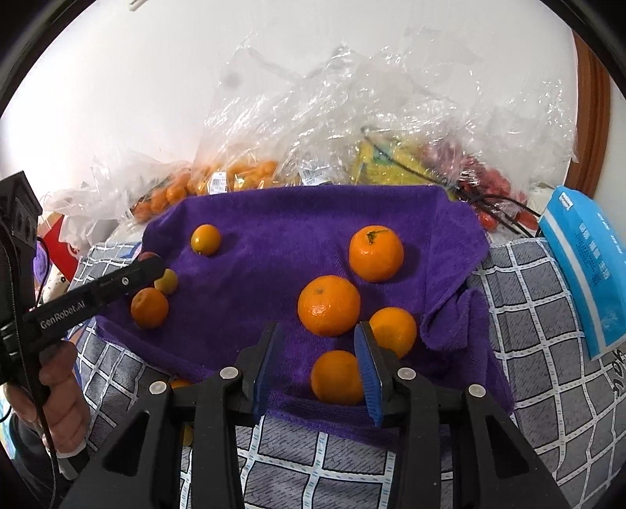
Edge to edge, how wide is the small orange at (329, 303)? Roughly is fine. Use a full sentence.

The real-world width of the small orange at (329, 303) is close to 4 centimetres.

Is the small orange at (329, 303) farther from the camera than the purple towel at (285, 237), or is it the other way around? Use a full sentence.

Between the small orange at (329, 303) and the purple towel at (285, 237), the one lying at greater depth is the purple towel.

Need depth of the yellow-green fruit at (166, 285) from the camera. Roughly is fine. Use a full sentence.

The distance between the lens and the yellow-green fruit at (166, 285) is 20 centimetres.

